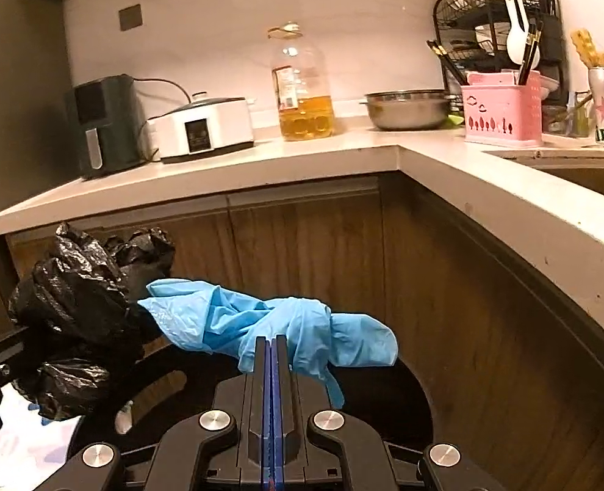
(1) Give the depth of the point at (309,27) relative to the camera. Use centimetres.
Solution: 109.0
(2) I want to know how far the point at (88,295) is from the camera. Use centimetres.
Solution: 12.8
(3) Depth-wise, the point at (529,229) or the point at (49,84): which comes first?
Solution: point at (529,229)
(4) Next: the point at (144,43) or the point at (560,280), which is closer to the camera?
Solution: point at (560,280)
(5) Estimate the distance from the camera to the point at (77,383). Use centimetres.
Solution: 13.1
